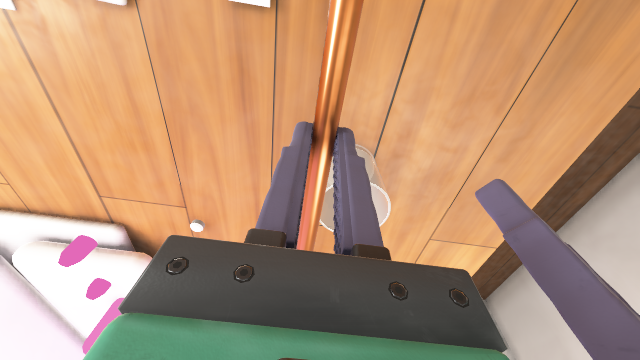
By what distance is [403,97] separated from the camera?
0.285 meters

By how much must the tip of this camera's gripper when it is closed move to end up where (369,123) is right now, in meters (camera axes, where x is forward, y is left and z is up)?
(0.139, -0.060, 0.041)

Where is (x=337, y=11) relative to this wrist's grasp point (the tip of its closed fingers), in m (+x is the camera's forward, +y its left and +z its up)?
(-0.053, -0.006, 0.048)

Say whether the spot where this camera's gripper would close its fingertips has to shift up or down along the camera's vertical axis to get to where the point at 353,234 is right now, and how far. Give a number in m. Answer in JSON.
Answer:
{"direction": "down", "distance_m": 0.049}

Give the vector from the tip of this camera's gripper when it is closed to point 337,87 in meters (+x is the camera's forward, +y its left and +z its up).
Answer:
(-0.034, -0.007, 0.020)

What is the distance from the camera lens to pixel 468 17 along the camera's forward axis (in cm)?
23.7

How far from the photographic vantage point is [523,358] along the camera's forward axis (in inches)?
59.68

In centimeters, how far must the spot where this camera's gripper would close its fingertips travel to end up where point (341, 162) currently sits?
4.7

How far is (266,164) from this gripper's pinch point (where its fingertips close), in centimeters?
19.8

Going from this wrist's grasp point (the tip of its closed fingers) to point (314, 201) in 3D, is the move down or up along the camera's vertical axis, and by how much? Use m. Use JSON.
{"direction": "down", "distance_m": 0.046}

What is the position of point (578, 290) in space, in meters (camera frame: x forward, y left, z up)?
(0.093, -0.099, -0.042)

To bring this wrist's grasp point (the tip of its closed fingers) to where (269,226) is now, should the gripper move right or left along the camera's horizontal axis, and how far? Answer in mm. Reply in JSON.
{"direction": "left", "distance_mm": 20}

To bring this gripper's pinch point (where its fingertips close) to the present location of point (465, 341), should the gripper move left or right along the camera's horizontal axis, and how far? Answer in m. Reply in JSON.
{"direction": "right", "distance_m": 0.028}

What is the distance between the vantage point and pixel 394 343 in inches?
1.91

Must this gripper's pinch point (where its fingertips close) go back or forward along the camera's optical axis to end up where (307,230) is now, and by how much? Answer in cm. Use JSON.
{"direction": "forward", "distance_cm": 3.2}

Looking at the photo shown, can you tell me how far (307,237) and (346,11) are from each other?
0.157 meters

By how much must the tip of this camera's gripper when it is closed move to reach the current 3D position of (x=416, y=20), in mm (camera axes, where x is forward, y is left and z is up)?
(75, -93, 128)

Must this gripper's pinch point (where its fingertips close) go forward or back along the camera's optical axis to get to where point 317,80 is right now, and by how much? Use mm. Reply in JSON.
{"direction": "forward", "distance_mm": 112}

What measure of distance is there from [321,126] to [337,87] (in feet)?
0.080
